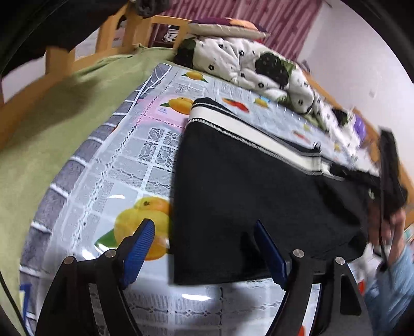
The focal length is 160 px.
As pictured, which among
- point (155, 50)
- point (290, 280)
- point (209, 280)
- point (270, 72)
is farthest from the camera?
point (155, 50)

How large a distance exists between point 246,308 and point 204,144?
0.589 feet

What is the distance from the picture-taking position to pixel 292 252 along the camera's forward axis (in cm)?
7.1

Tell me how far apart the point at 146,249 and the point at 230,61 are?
67.5 cm

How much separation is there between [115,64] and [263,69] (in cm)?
55.9

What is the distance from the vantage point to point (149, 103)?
9.93 inches

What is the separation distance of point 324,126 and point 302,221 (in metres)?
0.840

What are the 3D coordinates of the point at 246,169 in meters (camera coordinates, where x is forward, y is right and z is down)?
(0.193, 0.051, -0.012)

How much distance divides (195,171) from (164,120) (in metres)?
0.126

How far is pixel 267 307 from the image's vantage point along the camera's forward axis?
0.334 ft

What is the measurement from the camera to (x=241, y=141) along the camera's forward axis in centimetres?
22.0

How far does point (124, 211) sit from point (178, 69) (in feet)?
1.581

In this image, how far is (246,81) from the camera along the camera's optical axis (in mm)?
554

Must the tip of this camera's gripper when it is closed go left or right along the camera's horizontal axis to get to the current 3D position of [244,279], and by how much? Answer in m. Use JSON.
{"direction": "right", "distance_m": 0.035}

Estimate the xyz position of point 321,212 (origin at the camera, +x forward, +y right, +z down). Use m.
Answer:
(0.203, 0.188, 0.053)

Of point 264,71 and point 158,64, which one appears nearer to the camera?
point 158,64

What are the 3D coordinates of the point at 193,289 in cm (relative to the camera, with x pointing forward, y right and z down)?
(10.2, -0.9, 8.5)

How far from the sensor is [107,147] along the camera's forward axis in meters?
0.156

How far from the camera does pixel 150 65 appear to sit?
1.359ft

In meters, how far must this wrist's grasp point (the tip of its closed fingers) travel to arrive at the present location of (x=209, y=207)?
0.015

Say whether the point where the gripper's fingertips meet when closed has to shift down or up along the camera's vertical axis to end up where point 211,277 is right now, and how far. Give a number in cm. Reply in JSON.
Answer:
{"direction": "down", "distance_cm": 3.9}

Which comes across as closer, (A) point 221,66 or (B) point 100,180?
(B) point 100,180

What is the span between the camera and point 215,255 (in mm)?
115

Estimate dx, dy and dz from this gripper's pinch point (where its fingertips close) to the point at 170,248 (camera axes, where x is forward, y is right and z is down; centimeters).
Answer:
(-0.9, -2.8, 2.2)

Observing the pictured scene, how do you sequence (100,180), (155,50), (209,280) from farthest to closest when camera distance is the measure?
1. (155,50)
2. (100,180)
3. (209,280)

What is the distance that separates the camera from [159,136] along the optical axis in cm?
20.7
